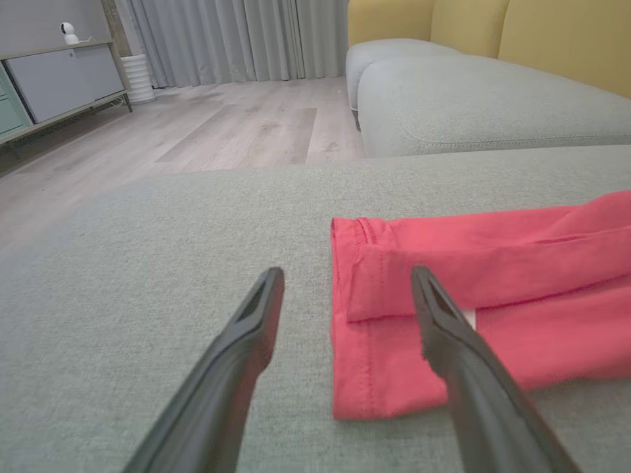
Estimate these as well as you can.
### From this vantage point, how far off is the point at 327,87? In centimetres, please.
289.4 cm

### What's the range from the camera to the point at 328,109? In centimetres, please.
217.0 cm

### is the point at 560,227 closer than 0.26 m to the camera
yes

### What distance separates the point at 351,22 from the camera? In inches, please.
94.8 in

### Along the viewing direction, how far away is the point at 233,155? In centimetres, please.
156.8 cm

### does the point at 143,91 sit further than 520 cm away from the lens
no

